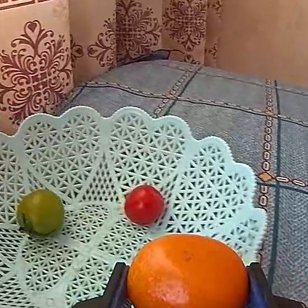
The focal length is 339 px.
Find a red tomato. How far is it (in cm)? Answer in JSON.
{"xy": [144, 205], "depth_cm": 23.7}
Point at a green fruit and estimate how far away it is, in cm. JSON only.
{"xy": [40, 212], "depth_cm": 21.1}
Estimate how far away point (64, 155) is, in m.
0.27
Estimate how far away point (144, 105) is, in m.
0.39
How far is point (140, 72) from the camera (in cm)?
48.0
